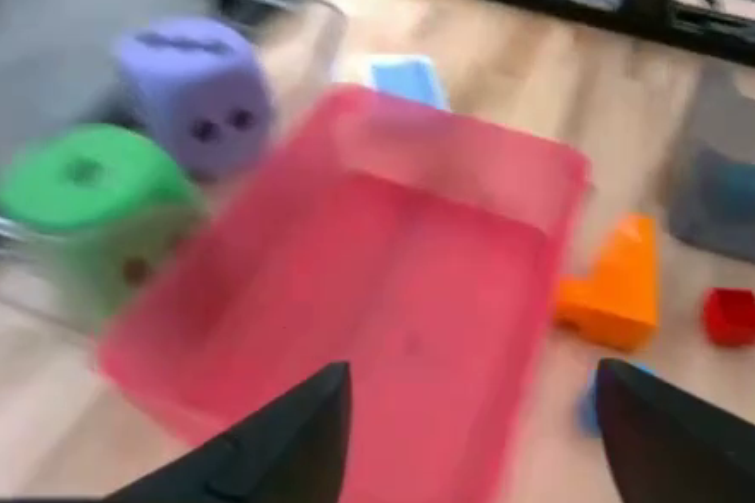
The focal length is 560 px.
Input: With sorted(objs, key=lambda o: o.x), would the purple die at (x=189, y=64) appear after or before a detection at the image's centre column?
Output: before
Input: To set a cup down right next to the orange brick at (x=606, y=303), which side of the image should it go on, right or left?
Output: right
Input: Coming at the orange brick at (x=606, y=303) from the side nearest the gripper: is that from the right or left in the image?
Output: left
